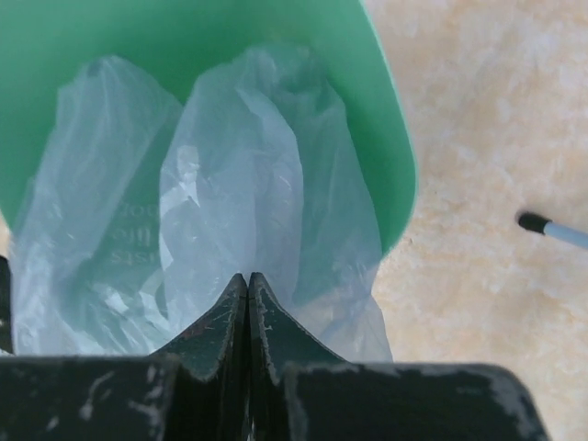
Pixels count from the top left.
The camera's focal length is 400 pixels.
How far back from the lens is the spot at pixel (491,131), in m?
approx. 0.433 m
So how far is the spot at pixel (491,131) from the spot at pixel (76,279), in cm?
approx. 41.6 cm
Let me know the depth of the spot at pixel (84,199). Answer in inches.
approx. 8.1 in
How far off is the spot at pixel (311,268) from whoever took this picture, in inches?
approx. 7.4 in
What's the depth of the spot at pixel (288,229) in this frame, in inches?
approx. 7.0 in
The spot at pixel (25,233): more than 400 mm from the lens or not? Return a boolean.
false
